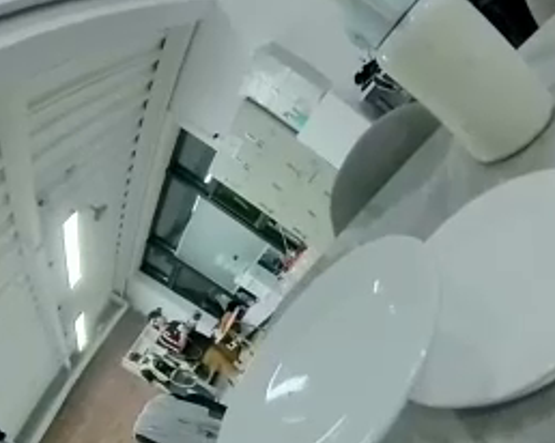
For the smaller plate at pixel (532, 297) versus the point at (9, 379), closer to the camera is the smaller plate at pixel (532, 297).
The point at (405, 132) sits 49 centimeters from the camera.
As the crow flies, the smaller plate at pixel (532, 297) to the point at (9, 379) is 486 centimeters.
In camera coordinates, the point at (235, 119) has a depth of 306 centimeters.
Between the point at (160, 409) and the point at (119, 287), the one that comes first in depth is the point at (160, 409).
